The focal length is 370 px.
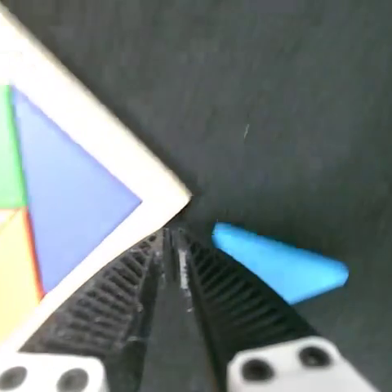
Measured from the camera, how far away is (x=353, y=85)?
0.111 meters

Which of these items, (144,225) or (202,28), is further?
(144,225)

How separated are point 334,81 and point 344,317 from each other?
88mm

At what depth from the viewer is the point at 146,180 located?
12.1 centimetres

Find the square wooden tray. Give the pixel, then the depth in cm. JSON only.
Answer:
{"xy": [99, 135], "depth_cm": 11.5}

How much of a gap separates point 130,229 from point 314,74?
0.253ft

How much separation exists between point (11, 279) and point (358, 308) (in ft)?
0.419

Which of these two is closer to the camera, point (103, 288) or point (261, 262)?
point (103, 288)

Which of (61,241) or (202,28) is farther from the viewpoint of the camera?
(61,241)

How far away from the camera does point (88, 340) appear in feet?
0.278

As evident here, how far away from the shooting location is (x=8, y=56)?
107 millimetres

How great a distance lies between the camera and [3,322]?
5.57 inches

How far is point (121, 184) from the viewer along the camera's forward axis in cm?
12.1

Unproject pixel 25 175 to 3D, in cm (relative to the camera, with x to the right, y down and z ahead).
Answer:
(-5.4, -0.6, 12.0)

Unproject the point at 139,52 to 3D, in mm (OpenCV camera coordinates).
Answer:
(-17, -42, 108)

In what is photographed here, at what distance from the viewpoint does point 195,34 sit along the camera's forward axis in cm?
10.6

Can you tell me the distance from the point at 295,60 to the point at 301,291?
75mm

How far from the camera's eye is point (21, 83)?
4.32 inches
